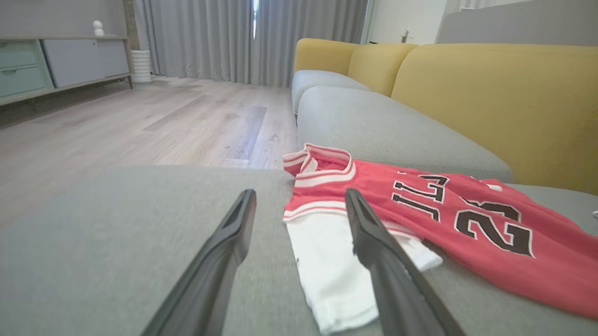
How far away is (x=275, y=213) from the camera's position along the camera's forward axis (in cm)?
27.2

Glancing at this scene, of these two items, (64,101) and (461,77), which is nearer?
(461,77)

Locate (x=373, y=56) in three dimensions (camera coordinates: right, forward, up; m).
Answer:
(0.600, 1.846, 0.998)

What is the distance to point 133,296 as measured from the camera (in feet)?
0.56

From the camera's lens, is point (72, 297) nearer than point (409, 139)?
Yes

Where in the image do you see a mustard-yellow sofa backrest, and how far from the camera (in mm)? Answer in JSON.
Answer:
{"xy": [490, 93], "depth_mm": 774}

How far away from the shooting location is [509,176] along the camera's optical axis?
0.62m

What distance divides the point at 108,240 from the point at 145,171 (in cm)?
15.9

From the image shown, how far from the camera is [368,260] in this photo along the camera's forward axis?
0.251ft

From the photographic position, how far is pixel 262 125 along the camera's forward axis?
1743mm

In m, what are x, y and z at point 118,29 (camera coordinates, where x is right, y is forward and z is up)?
(-2.064, 2.475, 1.701)

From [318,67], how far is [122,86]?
215.9 cm

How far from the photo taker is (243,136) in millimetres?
1493

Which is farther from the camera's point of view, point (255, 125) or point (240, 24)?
point (240, 24)

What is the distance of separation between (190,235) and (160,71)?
3903 millimetres

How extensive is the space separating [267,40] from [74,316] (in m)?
3.64

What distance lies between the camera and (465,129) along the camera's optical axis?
2.847ft

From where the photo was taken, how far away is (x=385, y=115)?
82.9 centimetres
